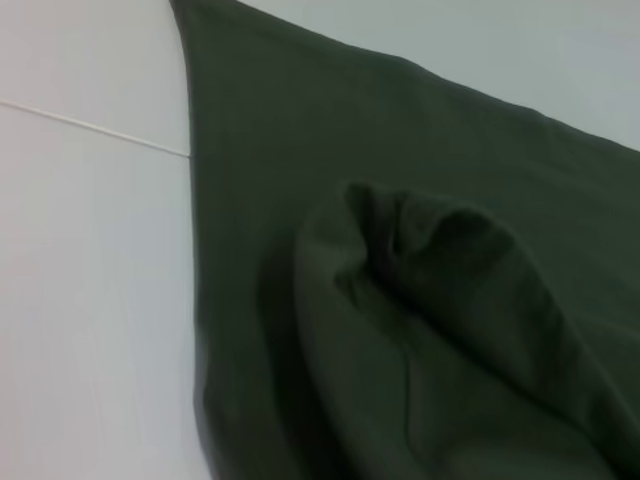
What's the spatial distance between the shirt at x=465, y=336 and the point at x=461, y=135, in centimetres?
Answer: 18.5 centimetres
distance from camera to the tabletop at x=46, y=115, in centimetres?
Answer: 29.3 centimetres
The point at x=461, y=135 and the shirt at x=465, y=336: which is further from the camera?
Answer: the point at x=461, y=135
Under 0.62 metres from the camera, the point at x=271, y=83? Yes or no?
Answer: yes
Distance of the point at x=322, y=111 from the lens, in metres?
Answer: 0.389 metres
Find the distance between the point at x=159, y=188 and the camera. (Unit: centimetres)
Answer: 29.2 centimetres
